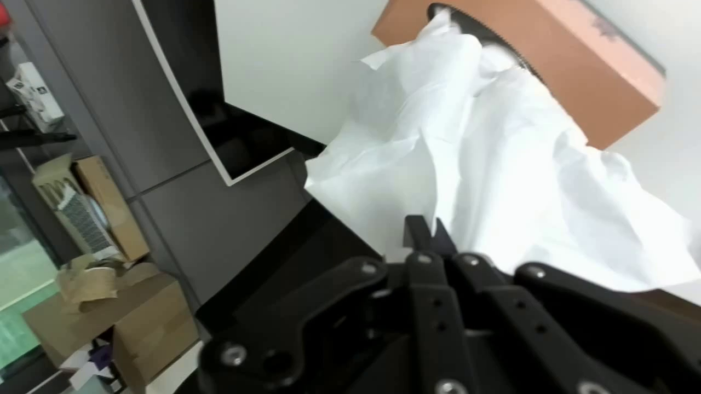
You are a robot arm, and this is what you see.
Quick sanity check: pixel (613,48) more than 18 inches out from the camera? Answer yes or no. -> No.
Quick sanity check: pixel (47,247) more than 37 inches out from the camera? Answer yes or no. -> Yes.
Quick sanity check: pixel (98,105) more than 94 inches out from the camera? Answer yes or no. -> No.
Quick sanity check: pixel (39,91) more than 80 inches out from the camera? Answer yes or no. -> No.
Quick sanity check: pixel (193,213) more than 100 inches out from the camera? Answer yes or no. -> No.
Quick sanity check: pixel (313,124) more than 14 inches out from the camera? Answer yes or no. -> Yes.
